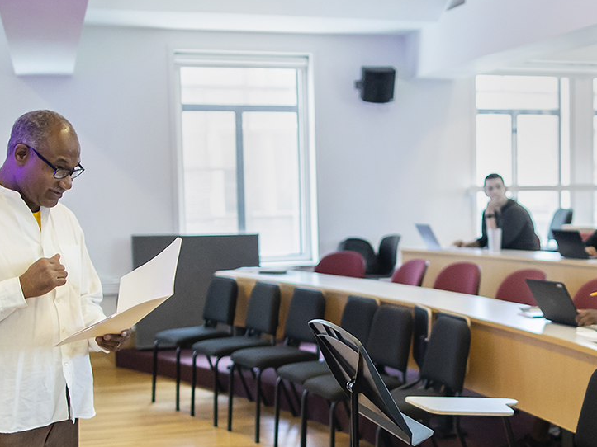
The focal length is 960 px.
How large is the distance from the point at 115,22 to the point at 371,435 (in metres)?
5.44

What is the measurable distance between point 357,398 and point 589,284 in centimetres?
298

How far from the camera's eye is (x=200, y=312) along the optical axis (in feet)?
29.9

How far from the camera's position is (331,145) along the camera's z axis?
32.9ft

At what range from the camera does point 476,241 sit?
891 cm

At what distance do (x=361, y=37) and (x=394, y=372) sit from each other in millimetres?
4982

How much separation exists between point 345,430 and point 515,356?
74.5 inches

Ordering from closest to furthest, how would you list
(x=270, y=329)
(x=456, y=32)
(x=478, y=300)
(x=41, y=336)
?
(x=41, y=336) < (x=478, y=300) < (x=270, y=329) < (x=456, y=32)

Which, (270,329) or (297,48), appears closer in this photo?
(270,329)

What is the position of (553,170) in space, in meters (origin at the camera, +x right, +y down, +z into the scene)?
(2.93, -0.63, 10.79)

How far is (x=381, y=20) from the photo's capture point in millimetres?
9424

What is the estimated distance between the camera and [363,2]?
9196 mm

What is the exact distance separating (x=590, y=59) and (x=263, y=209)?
4087 mm

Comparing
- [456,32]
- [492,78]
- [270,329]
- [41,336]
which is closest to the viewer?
[41,336]

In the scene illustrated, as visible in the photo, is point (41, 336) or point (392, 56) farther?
point (392, 56)

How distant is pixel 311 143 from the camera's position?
10.0 m

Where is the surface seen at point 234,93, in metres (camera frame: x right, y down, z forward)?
(-0.60, -1.30, 10.14)

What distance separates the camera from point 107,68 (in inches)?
382

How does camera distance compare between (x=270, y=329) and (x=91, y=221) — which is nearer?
(x=270, y=329)

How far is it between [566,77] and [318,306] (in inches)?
238

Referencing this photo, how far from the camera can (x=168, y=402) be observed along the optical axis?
7300 mm

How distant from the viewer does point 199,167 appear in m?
10.0

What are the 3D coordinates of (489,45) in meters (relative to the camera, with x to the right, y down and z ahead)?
(1.65, -1.54, 8.24)
